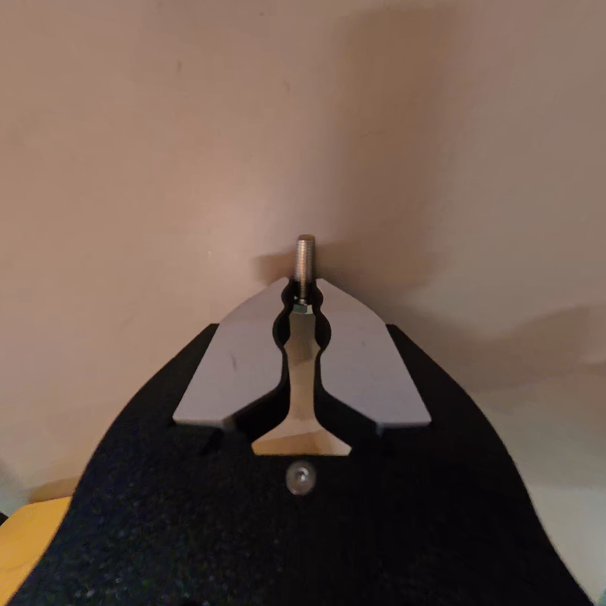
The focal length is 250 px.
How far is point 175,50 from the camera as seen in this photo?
10.3 centimetres

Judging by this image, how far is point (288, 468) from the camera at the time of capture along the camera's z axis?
51mm

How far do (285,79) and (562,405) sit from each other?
0.869 feet

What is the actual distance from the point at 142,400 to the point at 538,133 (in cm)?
18.6

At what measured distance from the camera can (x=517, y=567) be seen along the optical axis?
3.9 centimetres

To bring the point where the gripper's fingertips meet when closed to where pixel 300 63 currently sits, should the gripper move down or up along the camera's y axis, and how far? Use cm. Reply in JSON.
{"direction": "up", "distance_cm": 8.8}

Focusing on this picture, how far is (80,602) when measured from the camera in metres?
0.036

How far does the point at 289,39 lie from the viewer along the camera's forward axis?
0.334 ft

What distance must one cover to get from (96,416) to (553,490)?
38.1 cm

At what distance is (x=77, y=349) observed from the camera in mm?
165

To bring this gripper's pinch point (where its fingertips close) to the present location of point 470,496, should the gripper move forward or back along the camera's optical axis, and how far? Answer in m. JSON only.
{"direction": "back", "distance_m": 0.094}

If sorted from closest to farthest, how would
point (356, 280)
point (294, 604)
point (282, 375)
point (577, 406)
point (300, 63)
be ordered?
point (294, 604) → point (282, 375) → point (300, 63) → point (356, 280) → point (577, 406)

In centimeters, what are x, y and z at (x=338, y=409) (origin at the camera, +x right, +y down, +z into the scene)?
(0.9, 2.8, 6.8)

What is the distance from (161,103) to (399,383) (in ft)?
0.481

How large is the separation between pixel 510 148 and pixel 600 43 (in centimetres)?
4.3

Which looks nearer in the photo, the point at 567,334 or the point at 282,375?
the point at 282,375

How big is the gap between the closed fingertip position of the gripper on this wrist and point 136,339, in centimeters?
11.3

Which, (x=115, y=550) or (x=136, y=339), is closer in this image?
(x=115, y=550)

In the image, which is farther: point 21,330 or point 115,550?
point 21,330

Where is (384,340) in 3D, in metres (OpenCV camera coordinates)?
(0.028, 0.013, 0.087)

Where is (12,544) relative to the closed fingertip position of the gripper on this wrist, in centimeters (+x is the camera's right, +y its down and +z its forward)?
(-22.3, 19.6, 5.2)

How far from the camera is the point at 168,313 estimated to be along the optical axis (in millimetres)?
154

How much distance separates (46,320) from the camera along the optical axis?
0.156 metres

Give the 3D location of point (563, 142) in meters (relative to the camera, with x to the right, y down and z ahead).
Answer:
(0.119, -0.073, 0.116)

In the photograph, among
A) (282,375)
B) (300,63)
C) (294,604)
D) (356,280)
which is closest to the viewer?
(294,604)

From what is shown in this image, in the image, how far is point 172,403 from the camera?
67 millimetres

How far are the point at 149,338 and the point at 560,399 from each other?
283mm
